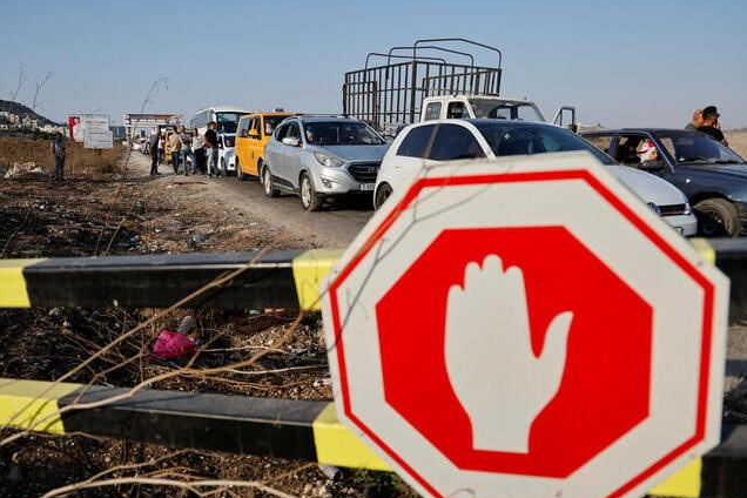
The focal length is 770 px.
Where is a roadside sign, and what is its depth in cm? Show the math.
Pixel: (527, 340)
Edge pixels: (327, 280), (718, 399)
Apparent size = √((718 - 327)² + (399 - 280)²) = 409 px
Actual size ≈ 61.0 cm
Depth = focal length × actual size / apparent size = 770 × 61.0 / 409 = 114.8 cm
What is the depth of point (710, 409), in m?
1.125
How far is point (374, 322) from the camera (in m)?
1.190
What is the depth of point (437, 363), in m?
1.177
